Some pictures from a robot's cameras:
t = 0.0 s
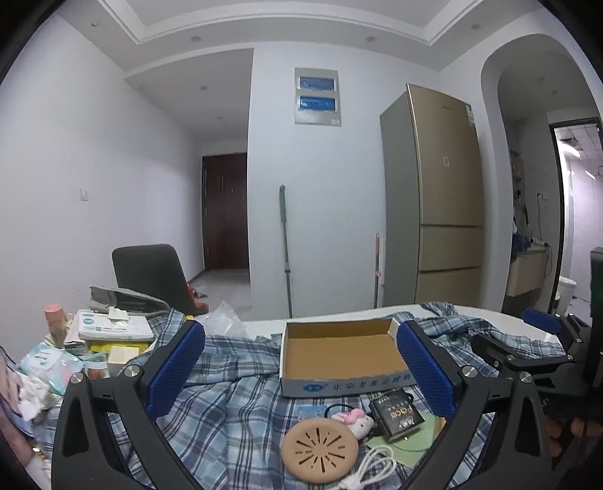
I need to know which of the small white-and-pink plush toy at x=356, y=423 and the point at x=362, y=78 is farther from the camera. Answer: point at x=362, y=78
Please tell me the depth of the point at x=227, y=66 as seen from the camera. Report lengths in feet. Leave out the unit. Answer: 4.9
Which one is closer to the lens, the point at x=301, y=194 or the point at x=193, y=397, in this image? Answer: point at x=193, y=397
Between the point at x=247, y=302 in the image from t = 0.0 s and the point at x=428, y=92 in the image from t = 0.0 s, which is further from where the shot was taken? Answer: point at x=247, y=302 in the image from t = 0.0 s
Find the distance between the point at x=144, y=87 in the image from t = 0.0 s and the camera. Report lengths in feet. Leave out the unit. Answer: 4.8
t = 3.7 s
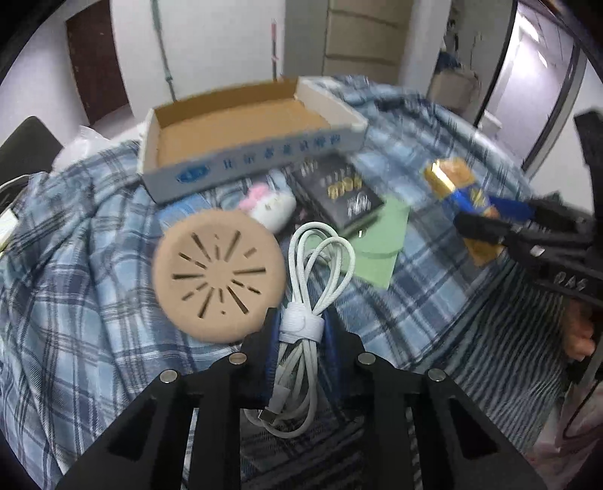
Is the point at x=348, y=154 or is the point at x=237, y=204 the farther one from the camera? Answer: point at x=348, y=154
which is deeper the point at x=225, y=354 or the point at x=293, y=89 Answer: point at x=293, y=89
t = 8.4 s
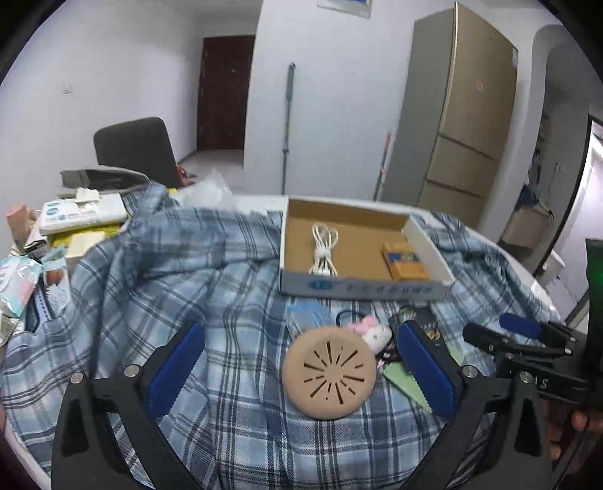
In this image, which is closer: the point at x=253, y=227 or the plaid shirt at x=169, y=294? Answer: plaid shirt at x=169, y=294
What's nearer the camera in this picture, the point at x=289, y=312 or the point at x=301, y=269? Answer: point at x=289, y=312
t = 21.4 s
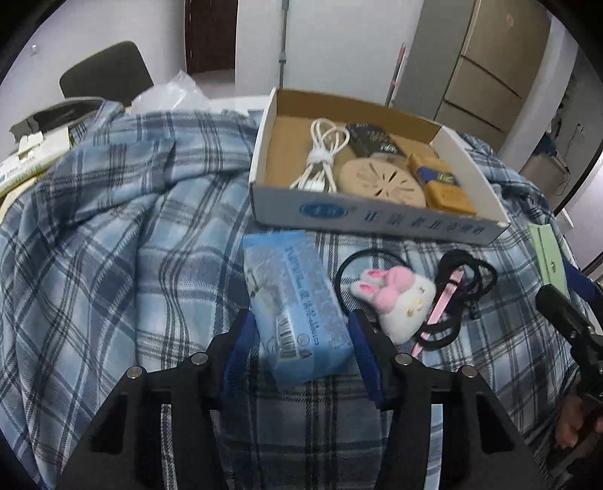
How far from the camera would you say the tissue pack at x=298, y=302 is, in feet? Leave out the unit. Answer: 0.4
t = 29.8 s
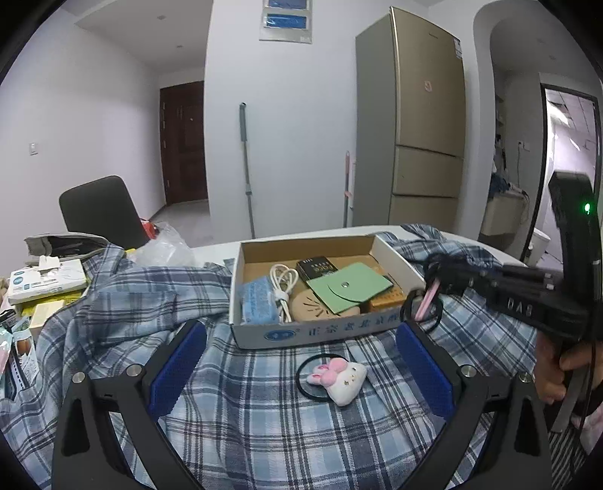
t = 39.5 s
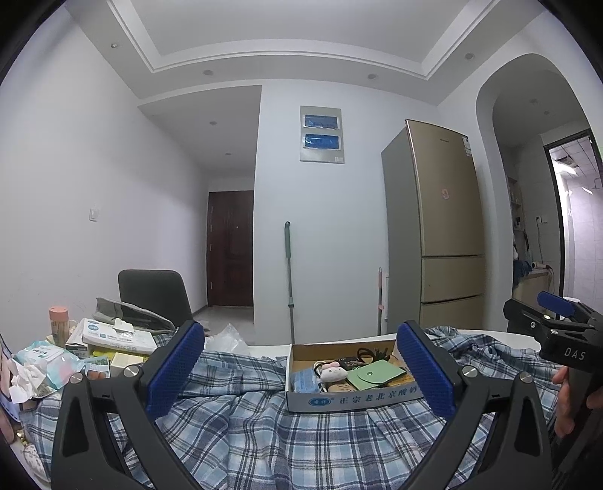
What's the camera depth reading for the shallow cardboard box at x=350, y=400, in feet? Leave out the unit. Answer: 0.9
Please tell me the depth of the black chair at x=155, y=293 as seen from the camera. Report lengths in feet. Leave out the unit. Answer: 2.8
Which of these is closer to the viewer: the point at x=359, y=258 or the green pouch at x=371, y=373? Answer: green pouch at x=371, y=373
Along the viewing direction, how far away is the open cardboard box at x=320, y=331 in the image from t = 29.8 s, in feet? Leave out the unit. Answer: 0.7
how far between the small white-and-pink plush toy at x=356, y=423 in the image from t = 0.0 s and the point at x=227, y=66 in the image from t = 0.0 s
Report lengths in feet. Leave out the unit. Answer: 7.9
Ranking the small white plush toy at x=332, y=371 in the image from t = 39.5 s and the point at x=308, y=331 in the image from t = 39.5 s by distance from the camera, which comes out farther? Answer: point at x=308, y=331 in the image from t = 39.5 s
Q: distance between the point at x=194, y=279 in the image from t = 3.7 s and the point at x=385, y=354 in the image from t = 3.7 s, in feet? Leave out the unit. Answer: 0.4
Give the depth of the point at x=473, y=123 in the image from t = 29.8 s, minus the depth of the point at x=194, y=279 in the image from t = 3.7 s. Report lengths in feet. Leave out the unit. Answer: 3.0
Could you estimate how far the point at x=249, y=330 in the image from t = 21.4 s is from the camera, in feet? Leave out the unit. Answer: 0.3
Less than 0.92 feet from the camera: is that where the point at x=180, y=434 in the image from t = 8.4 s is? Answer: yes
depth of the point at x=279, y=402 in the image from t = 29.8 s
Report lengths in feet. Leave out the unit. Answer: 0.6
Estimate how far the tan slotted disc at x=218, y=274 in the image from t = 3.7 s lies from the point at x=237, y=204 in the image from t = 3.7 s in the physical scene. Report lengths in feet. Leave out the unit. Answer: 0.3
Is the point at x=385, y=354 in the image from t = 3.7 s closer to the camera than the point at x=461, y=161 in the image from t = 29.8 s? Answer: yes
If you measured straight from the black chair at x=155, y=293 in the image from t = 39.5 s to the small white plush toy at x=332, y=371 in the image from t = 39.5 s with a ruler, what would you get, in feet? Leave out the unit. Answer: 2.8
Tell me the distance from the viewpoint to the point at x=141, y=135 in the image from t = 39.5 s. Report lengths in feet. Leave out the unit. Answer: 5.6
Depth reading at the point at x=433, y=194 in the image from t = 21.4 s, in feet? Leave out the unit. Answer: 0.6
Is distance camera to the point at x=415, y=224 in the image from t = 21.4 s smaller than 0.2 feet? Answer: no
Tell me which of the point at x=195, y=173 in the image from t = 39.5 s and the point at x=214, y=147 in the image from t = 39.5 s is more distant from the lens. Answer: point at x=195, y=173 in the image from t = 39.5 s
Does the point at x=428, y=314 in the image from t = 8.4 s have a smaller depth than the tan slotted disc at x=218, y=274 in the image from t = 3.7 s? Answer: no
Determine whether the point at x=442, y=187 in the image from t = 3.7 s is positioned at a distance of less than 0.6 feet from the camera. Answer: yes
